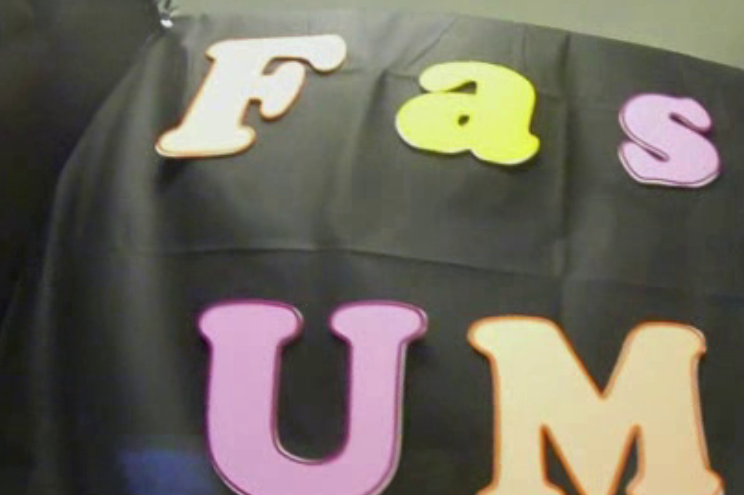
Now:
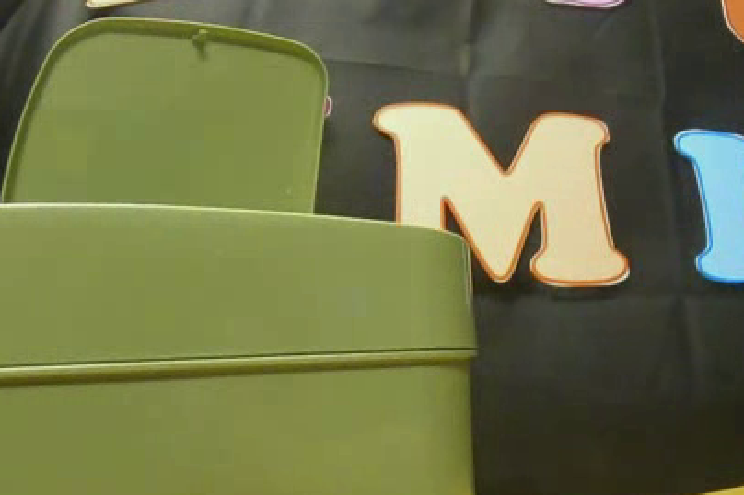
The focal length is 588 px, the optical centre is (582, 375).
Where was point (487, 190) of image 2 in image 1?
[585, 416]
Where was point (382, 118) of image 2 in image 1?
[477, 335]
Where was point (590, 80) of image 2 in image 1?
[684, 277]
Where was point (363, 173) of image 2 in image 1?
[462, 401]
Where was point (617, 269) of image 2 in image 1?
[712, 490]
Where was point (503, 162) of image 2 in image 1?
[600, 383]
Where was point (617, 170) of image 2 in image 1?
[713, 383]
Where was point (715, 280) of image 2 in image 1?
out of view
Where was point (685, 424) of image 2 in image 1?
out of view
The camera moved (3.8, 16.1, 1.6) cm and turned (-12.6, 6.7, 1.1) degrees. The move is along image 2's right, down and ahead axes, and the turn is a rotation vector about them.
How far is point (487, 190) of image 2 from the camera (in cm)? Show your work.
In image 1: (585, 416)
Lens distortion: too large to triangulate
Depth ≈ 72.7 cm
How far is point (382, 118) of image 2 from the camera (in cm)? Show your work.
In image 1: (477, 335)
Lens distortion: too large to triangulate
Depth ≈ 67.2 cm
